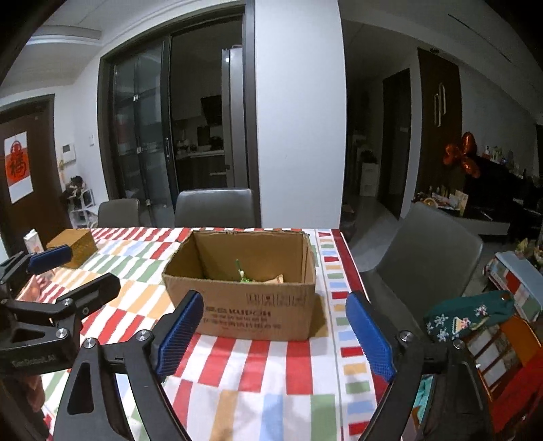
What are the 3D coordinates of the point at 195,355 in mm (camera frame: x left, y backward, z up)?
(142, -310, -217)

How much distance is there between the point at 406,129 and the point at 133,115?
3175 mm

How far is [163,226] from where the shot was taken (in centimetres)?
187.0

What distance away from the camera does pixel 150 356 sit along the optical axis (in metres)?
0.066

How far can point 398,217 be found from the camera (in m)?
2.527

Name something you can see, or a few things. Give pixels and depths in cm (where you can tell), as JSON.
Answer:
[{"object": "green pouch", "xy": [465, 315]}, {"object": "wicker box", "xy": [73, 245]}, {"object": "open cardboard box", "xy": [257, 305], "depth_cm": 28.9}]

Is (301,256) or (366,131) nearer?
(301,256)

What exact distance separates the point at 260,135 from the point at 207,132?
2.662 metres

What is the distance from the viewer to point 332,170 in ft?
4.450

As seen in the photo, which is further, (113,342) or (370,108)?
(370,108)

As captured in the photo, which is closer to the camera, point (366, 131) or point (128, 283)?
point (128, 283)

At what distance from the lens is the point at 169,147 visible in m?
1.439

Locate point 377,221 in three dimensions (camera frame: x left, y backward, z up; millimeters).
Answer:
(-1349, -2519, 169)

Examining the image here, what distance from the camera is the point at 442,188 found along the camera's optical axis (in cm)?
187.1

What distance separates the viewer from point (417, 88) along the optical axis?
5.009 feet

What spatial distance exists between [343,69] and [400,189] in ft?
6.725

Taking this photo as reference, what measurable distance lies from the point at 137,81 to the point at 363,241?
273.3 centimetres

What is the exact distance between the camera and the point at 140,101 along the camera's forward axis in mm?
1264
